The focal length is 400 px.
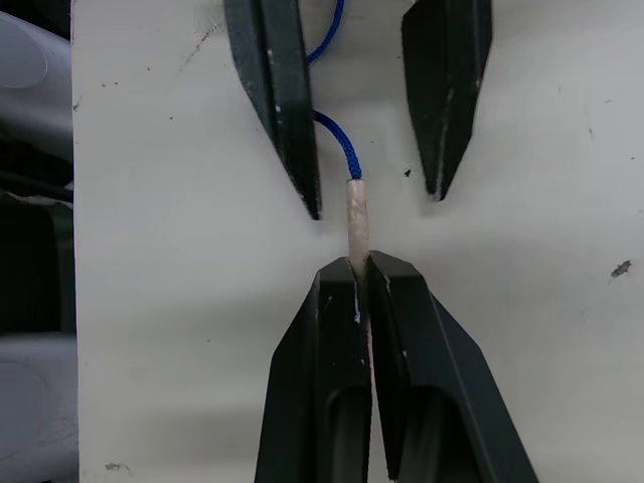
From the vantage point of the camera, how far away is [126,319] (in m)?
0.114

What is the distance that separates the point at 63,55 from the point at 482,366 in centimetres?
35.4

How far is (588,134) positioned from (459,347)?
98mm

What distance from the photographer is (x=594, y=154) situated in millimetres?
122

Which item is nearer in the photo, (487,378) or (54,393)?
(487,378)

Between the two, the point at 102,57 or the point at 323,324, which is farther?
the point at 102,57

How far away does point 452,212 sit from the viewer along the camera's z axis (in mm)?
117

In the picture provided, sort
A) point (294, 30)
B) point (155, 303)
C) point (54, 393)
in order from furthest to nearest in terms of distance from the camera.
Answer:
point (54, 393), point (155, 303), point (294, 30)

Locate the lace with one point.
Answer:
[356,210]

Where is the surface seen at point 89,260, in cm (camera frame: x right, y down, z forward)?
(-7.0, 0.7, 11.8)

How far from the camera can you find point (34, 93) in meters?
0.276

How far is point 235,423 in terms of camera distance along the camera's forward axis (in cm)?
10.8

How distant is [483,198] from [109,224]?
114mm

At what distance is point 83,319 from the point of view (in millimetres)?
114

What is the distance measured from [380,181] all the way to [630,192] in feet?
0.256

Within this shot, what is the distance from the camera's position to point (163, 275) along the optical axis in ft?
0.381

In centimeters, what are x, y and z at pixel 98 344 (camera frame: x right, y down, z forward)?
(-6.5, 3.1, 11.3)

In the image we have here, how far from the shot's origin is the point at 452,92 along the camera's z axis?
0.291ft
